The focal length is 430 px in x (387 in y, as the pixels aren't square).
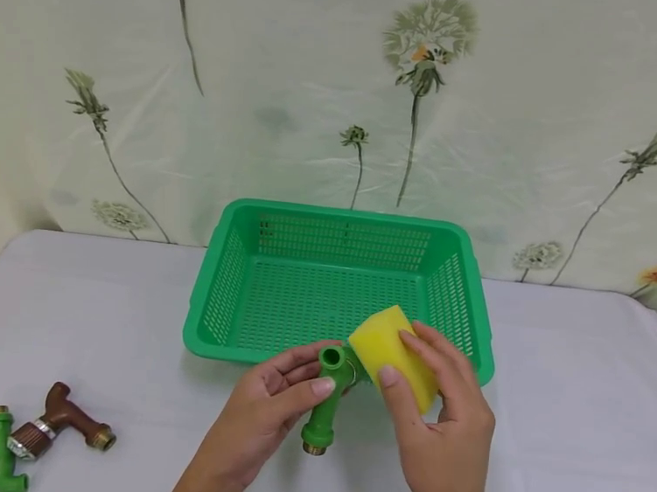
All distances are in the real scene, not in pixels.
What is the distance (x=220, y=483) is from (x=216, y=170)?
1.308 ft

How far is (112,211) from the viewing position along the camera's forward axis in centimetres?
60.4

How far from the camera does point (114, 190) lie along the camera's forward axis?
0.571 m

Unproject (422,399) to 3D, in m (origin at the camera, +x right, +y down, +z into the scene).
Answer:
(0.074, 0.136, 0.347)

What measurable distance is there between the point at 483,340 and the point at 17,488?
0.525 meters

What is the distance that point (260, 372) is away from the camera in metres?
0.380

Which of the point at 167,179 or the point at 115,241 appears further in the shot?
the point at 115,241

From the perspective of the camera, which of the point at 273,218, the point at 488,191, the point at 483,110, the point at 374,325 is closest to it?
the point at 374,325

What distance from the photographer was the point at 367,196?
0.603 m

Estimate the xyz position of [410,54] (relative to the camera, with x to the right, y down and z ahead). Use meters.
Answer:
(0.079, -0.207, 0.432)

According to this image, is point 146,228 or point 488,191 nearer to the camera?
point 488,191

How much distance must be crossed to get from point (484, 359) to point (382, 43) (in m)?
0.382

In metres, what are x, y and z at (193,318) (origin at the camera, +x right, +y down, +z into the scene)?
(-0.151, 0.091, 0.476)

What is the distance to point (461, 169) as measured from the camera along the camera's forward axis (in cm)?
53.6

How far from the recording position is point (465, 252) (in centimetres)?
58.9

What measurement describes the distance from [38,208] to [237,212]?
30.1 cm

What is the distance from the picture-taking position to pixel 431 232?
2.070 feet

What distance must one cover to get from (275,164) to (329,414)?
34.9cm

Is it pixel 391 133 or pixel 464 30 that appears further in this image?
pixel 391 133

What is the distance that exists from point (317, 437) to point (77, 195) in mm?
483

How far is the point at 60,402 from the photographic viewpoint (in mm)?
481

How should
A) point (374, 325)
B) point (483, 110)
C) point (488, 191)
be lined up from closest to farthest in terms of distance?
point (374, 325), point (483, 110), point (488, 191)

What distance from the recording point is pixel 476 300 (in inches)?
21.24
